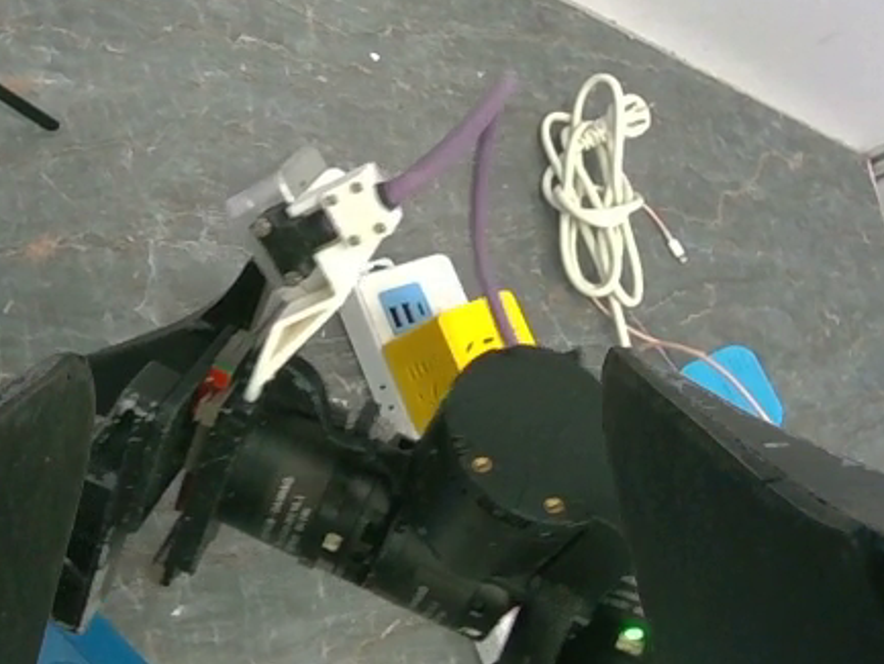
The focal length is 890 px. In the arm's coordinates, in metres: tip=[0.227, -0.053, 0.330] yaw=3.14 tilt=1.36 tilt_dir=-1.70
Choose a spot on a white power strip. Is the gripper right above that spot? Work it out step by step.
White power strip: at (403, 291)
Going straight down, the gripper lands at: (111, 509)
Offset right in the picture ≈ 0.200 m
Offset up in the picture ≈ 0.168 m
Picture right, in the arm's axes = (cos(yaw), sin(yaw)) = (cos(3.14), sin(3.14)) = (-1.000, 0.002)
Picture up, in the arm's axes = (-sin(yaw), cos(yaw)) = (-0.002, -1.000)
Move = offset right · picture right + offset up · picture up = 0.200 · (-1.000, 0.002) + 0.168 · (-0.002, -1.000) = (-0.200, -0.168) m
Target = tip + move = (0.227, -0.053) + (-0.200, -0.168) = (0.027, -0.221) m
Distance to move = √((-0.200)² + (-0.168)²) = 0.261 m
Lined up (within 0.02 m)? 0.261 ≥ 0.02, so no
